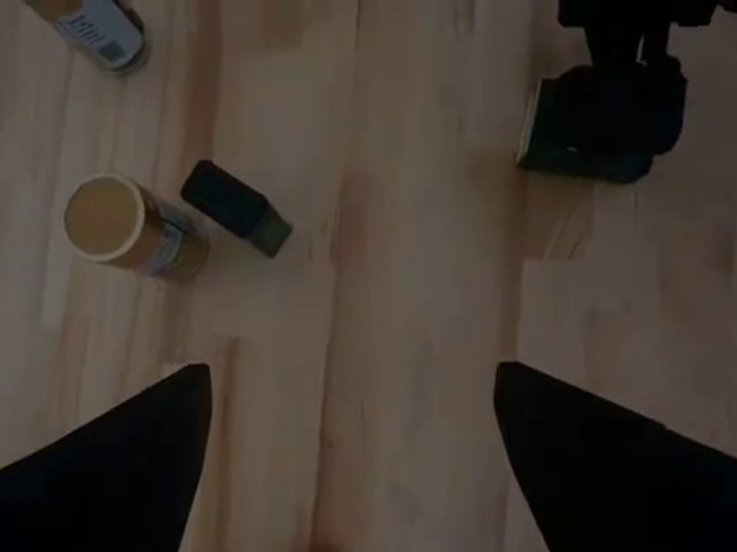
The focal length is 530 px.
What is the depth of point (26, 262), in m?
0.466
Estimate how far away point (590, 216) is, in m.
0.384
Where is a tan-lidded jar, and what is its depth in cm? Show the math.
Pixel: (129, 231)
Edges: (119, 266), (154, 196)
Size in the image = sqrt((154 - 119)**2 + (266 - 196)**2) = 78 px
Real size ~ 5.0 cm
Distance = focal length * real size / size in the image = 530 * 5.0 / 78 = 34.0 cm
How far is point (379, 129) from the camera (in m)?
0.418
